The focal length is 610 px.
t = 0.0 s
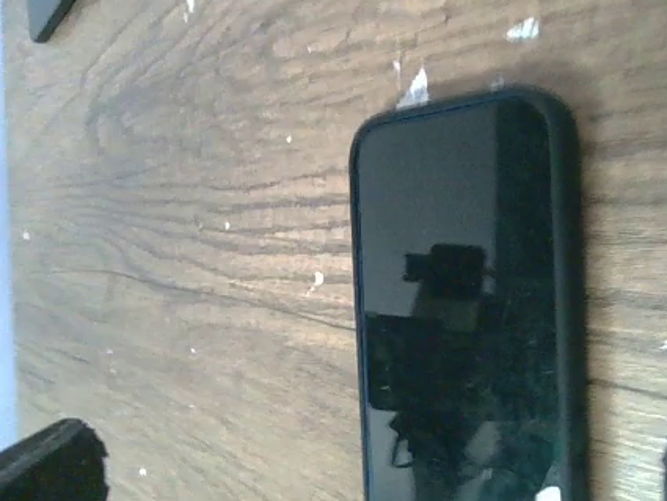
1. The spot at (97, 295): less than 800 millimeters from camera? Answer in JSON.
{"result": true}
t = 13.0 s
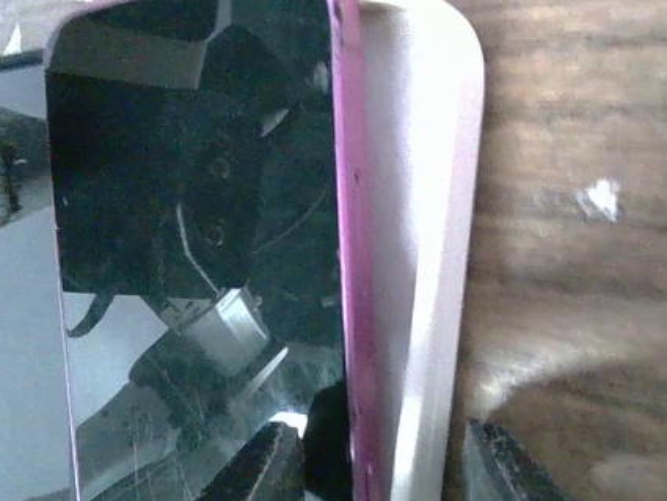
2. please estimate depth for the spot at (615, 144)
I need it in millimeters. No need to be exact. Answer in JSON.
{"result_mm": 81}
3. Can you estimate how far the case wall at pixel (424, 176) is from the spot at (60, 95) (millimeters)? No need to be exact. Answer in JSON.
{"result_mm": 75}
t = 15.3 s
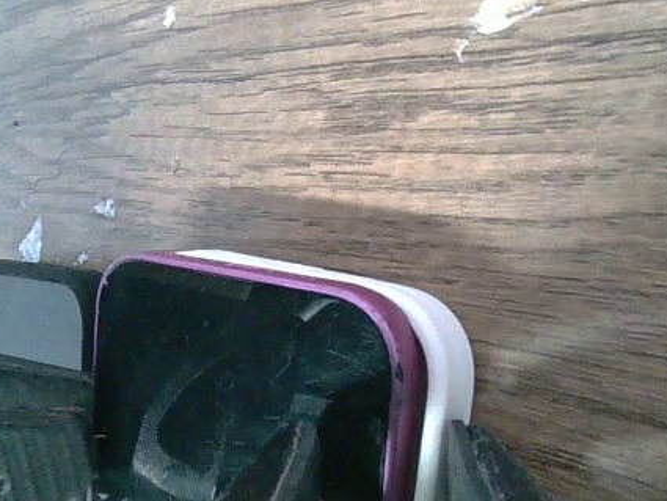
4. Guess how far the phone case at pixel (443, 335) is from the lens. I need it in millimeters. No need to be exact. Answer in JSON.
{"result_mm": 93}
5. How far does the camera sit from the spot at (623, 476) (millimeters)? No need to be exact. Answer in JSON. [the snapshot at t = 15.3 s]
{"result_mm": 85}
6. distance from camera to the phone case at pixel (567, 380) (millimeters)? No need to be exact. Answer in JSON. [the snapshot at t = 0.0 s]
{"result_mm": 147}
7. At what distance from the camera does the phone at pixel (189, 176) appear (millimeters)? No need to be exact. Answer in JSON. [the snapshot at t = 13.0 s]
{"result_mm": 106}
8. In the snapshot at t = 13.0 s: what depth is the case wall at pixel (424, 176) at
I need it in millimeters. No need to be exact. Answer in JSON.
{"result_mm": 93}
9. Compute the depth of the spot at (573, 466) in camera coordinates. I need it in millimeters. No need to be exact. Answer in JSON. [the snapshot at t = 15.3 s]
{"result_mm": 90}
